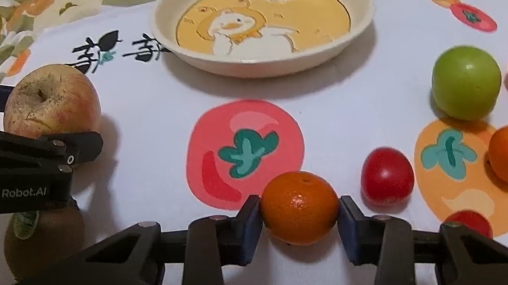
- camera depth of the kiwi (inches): 5.0
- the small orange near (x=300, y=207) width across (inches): 1.3
